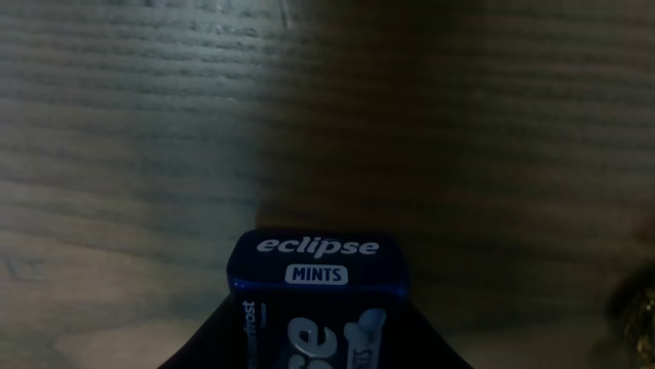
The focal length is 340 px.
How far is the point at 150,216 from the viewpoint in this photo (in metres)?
0.088

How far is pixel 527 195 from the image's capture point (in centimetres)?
8.1

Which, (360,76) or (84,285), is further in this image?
(84,285)

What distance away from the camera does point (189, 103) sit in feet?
0.250

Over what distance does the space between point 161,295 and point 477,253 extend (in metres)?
0.090

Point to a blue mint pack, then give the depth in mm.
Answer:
[318,297], 68 mm

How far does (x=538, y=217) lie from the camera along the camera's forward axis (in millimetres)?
83

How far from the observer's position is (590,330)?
9.5cm

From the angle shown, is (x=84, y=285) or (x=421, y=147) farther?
(x=84, y=285)

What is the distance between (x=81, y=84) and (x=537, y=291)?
0.414 feet

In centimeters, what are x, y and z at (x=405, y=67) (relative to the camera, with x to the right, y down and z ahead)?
(1.7, -2.6, 7.1)

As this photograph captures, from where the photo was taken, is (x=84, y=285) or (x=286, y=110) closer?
(x=286, y=110)

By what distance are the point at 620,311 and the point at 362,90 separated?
0.307 ft

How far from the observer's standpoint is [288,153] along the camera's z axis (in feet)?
0.262

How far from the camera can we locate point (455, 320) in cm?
9.6

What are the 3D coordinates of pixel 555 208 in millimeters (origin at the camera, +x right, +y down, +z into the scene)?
(56, 5, 81)

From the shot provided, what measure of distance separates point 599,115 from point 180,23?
92mm

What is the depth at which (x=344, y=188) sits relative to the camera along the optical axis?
8.3 cm
